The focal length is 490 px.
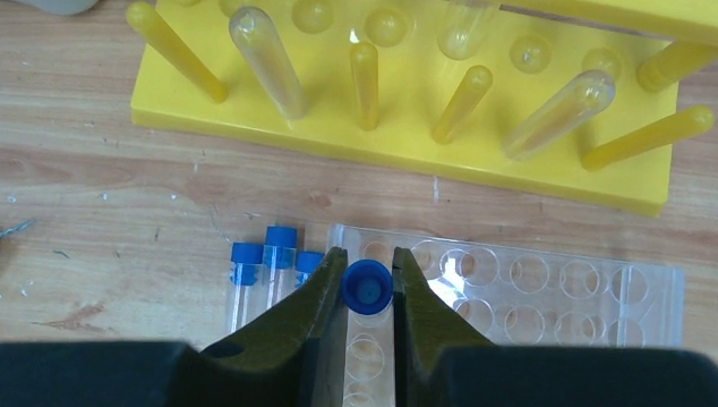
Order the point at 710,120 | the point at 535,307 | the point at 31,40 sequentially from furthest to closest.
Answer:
the point at 31,40 → the point at 535,307 → the point at 710,120

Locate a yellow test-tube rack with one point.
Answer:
(403, 151)

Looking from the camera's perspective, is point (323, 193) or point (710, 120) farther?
point (323, 193)

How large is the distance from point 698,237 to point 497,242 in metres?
0.091

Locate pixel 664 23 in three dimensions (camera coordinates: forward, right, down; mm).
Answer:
(128, 85, -50)

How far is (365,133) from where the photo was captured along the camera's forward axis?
20.4 cm

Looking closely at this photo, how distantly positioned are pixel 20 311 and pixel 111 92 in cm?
10.0

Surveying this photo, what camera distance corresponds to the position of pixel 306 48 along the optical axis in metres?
0.208

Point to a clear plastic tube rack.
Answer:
(550, 293)

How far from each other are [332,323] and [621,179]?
0.159 meters

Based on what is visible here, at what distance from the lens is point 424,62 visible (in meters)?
0.206

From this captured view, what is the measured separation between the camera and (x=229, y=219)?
0.705 feet

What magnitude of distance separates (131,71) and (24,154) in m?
0.058

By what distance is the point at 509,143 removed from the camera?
191 mm

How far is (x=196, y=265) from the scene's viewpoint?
0.698ft

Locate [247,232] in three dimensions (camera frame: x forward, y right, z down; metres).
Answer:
(0.214, -0.048, 0.013)

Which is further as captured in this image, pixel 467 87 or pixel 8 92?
pixel 8 92

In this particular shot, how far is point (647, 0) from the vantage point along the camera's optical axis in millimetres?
126

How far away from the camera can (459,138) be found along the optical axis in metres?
0.202
